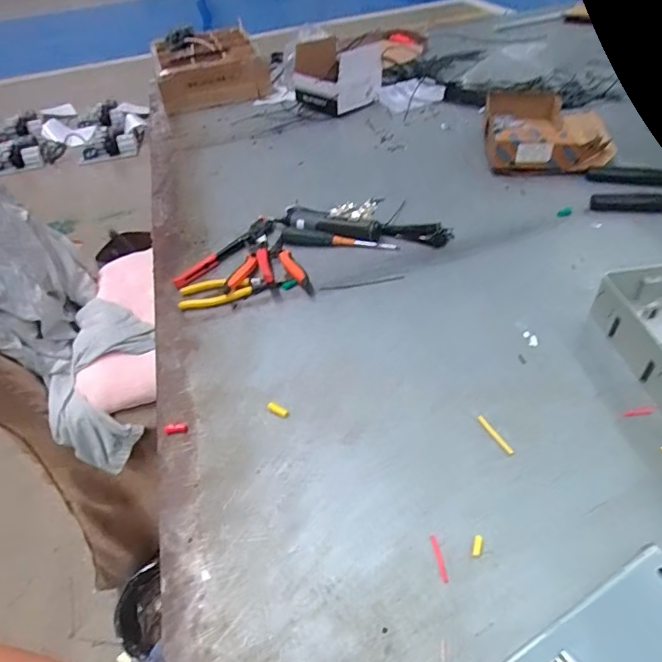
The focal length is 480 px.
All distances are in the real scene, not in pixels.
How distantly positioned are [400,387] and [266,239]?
1.144 feet

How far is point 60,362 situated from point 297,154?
0.602m

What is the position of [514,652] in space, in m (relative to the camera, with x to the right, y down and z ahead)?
(0.132, 0.232, 0.348)

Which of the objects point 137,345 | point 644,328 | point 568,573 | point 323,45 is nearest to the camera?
point 568,573

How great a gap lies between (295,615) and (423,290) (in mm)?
420

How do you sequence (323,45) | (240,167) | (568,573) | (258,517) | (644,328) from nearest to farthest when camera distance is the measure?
1. (568,573)
2. (258,517)
3. (644,328)
4. (240,167)
5. (323,45)

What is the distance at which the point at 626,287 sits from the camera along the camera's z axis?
0.586 meters

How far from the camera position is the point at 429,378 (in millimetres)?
547

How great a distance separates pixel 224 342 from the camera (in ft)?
2.030

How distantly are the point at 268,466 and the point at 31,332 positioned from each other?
0.542 m

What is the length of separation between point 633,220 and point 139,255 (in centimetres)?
91.3

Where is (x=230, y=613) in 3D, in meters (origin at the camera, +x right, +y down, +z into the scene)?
(-0.082, 0.231, 0.394)

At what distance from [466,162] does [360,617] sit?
81.2cm

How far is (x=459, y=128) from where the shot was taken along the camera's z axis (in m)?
1.045

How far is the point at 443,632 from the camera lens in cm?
37.1

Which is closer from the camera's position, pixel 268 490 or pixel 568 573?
pixel 568 573

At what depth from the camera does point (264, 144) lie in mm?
1045

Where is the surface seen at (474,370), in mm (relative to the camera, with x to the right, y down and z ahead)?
(165, 45, 553)

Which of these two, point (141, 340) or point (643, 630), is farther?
point (141, 340)

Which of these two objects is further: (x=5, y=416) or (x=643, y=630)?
(x=5, y=416)

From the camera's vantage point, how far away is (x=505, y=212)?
79.0 centimetres

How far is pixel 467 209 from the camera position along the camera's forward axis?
0.810m

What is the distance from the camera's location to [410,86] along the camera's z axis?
117.0 cm
